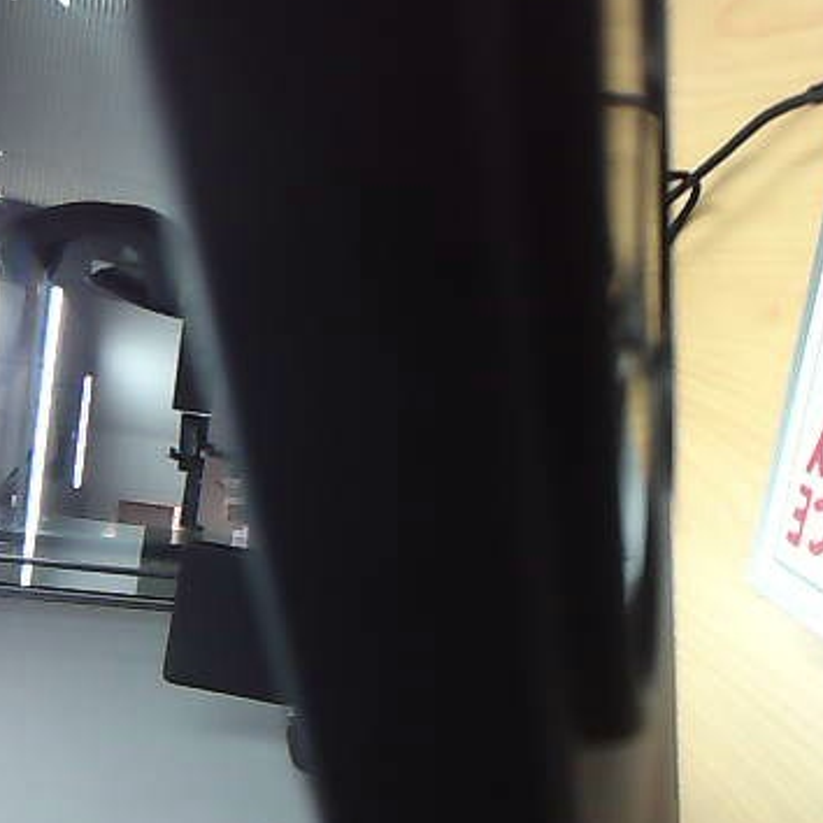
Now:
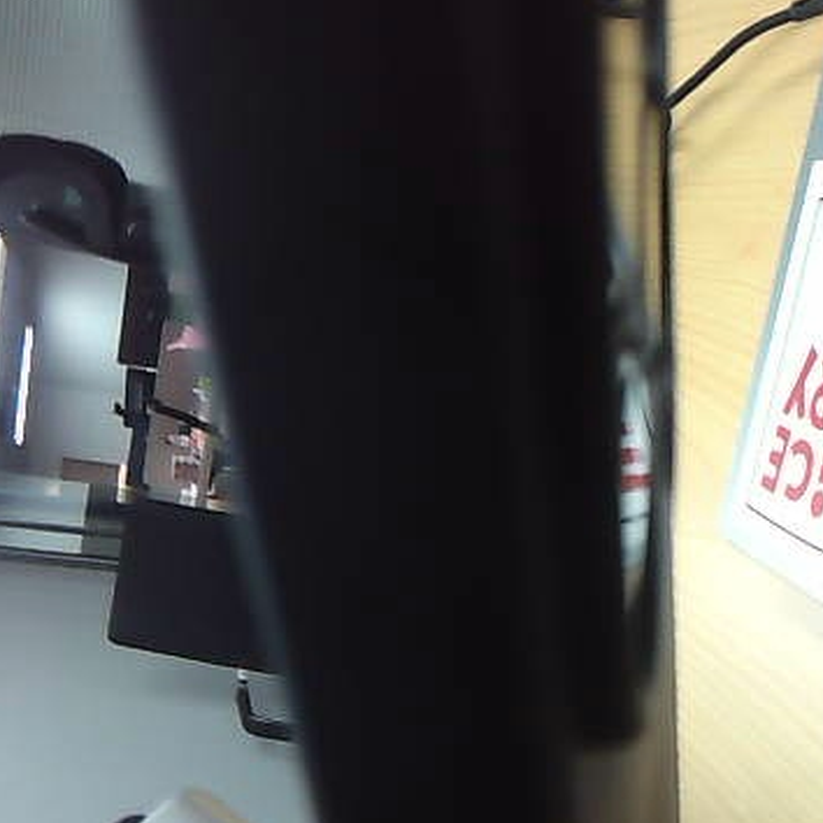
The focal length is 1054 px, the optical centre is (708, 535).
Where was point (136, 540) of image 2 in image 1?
[190, 580]
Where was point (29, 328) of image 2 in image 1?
[88, 378]
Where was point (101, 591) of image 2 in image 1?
[156, 631]
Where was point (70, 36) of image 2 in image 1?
[126, 95]
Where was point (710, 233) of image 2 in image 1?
[737, 295]
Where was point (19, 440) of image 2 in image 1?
[78, 485]
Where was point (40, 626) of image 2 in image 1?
[97, 667]
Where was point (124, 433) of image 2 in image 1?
[179, 476]
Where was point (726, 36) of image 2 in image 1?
[749, 114]
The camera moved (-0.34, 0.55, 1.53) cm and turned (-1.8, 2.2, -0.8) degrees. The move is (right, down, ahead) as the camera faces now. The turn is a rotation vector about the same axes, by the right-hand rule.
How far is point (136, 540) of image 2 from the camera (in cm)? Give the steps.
Same point in image 1: (190, 580)
Lens distortion: small
With the camera's turn undone = (190, 580) rotated by (1.8, -2.2, 0.8) degrees = (139, 540)
Parallax in x = 139 − 136 = 3 px, too small to triangulate
Depth ≈ 298.6 cm
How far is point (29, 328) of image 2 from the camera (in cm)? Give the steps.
Same point in image 1: (88, 378)
Lens distortion: small
With the camera's turn undone = (88, 378) rotated by (1.8, -2.2, 0.8) degrees = (31, 331)
Parallax in y = 331 − 328 = 3 px, too small to triangulate
Depth ≈ 453.7 cm
